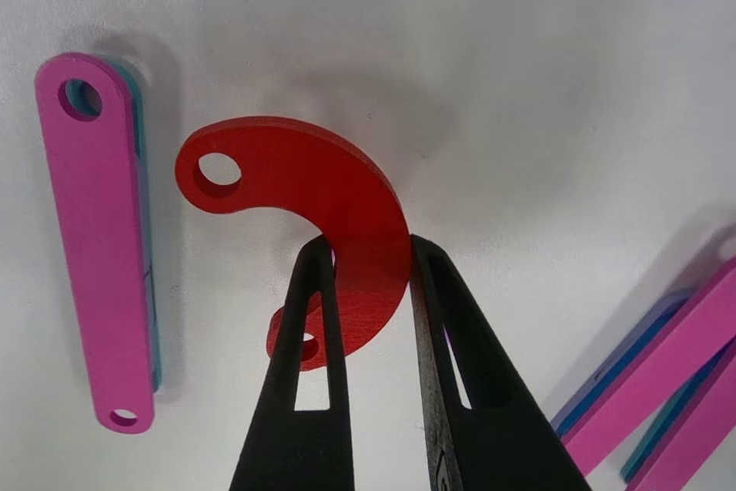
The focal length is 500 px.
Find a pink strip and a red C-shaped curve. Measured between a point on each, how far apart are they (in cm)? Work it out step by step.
Pink strip: pixel (90, 141), depth: about 11.5 cm
Red C-shaped curve: pixel (312, 176), depth: about 10.9 cm
Gap in the image plane: about 5.3 cm
Depth gap = 11.5 - 10.9 = 0.6 cm
Straight-line distance = sqrt(gap in the image plane^2 + depth gap^2) = sqrt(5.3^2 + 0.6^2) = 5.3 cm
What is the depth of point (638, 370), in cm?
16.3
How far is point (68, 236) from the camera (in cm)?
13.0
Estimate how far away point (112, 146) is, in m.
0.116
